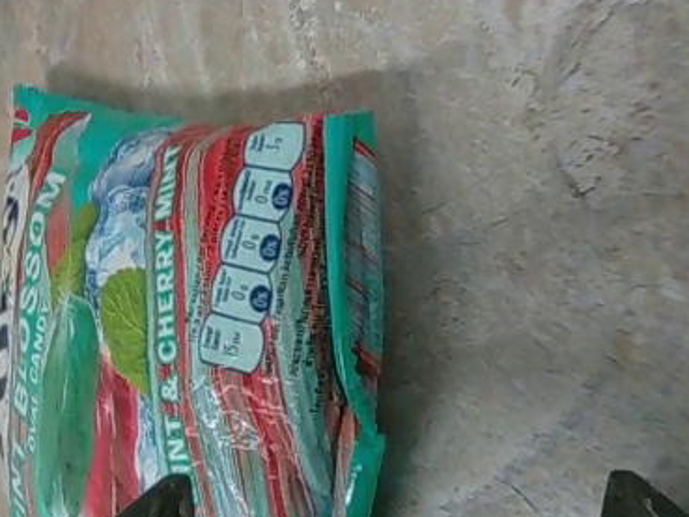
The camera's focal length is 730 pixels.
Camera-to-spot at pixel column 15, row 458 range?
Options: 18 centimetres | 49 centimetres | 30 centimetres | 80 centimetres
18 centimetres
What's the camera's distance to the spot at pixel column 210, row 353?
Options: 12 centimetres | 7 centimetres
12 centimetres
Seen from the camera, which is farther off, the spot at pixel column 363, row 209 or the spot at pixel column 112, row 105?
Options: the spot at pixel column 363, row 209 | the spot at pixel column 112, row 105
the spot at pixel column 112, row 105
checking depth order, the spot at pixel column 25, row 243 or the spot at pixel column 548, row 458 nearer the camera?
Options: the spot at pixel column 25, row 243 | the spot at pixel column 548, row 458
the spot at pixel column 548, row 458
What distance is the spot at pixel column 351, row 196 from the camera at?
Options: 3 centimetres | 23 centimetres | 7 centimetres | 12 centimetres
12 centimetres
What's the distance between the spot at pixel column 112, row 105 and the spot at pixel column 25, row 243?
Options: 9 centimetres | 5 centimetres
5 centimetres
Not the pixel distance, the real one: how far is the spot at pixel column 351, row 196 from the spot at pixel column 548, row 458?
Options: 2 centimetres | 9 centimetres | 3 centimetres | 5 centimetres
5 centimetres
